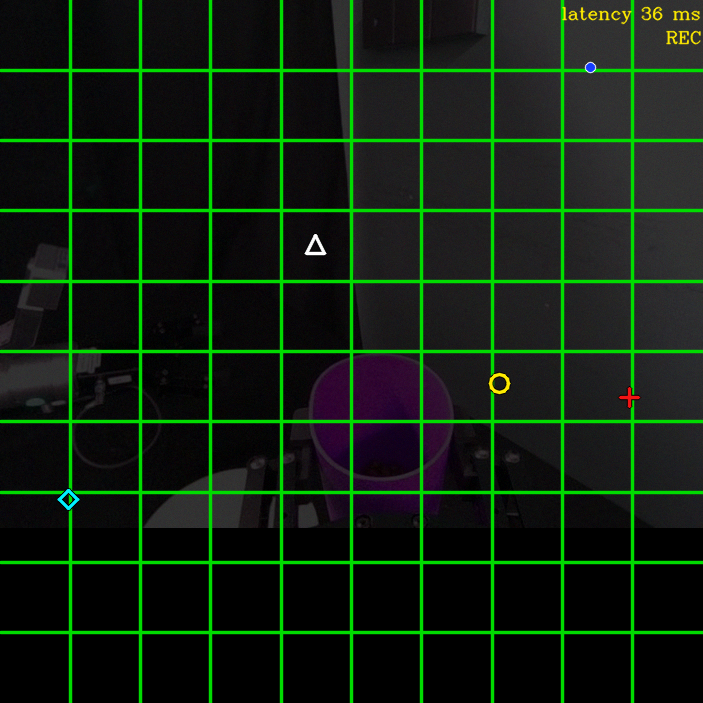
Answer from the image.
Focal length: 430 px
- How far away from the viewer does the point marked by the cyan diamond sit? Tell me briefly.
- The depth is 43.2 cm.
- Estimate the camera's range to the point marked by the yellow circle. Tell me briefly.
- Depth: 85.2 cm.
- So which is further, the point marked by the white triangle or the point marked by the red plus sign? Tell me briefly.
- The more distant is the point marked by the white triangle.
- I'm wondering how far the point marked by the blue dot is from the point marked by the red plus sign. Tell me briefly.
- It comes to 49.7 cm.
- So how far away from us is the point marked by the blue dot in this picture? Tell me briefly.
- The depth is 59.9 cm.
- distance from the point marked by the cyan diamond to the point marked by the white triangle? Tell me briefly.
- My estimate is 67.9 cm.
